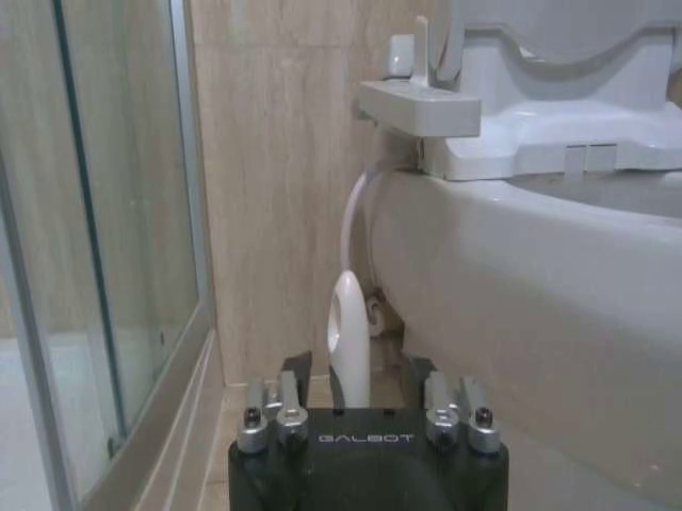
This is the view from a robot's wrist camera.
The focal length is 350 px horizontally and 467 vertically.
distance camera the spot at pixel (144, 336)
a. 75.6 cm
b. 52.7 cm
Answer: b
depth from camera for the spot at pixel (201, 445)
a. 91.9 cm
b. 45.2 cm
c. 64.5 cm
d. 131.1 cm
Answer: c
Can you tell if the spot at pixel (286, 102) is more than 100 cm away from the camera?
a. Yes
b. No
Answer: b
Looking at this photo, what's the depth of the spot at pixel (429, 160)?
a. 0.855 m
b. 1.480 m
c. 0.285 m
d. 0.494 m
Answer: d
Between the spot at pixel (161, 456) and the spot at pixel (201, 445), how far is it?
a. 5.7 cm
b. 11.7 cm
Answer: b
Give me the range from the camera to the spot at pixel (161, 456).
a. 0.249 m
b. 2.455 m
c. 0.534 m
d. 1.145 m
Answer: c
